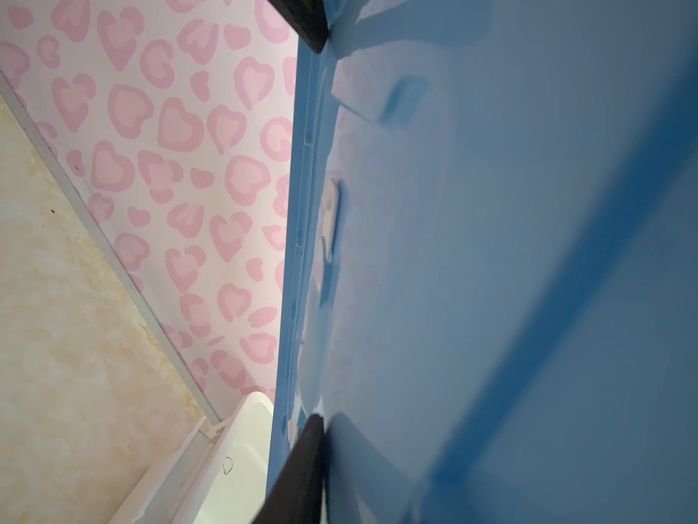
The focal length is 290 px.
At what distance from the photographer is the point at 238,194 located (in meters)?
0.469

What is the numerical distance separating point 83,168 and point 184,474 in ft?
1.528

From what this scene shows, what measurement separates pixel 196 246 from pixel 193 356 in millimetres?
187

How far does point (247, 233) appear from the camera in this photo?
48.0cm

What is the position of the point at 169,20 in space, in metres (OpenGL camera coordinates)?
(-0.254, 0.320, -0.425)

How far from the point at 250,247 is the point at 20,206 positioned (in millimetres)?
278

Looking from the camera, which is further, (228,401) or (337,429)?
(228,401)

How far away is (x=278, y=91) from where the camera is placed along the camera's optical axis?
1.427ft

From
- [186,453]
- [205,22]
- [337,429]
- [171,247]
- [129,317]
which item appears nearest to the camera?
[337,429]

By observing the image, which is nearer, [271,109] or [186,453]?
[186,453]

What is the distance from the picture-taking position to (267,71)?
16.94 inches

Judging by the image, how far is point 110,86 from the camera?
450mm

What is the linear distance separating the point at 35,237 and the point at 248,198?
26.3 cm

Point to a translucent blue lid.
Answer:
[532, 272]

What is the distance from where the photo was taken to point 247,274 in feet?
1.622

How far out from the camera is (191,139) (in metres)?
0.457

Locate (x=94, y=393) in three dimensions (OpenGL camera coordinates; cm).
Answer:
(-31.5, -15.3, -37.4)

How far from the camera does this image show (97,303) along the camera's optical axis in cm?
42.2
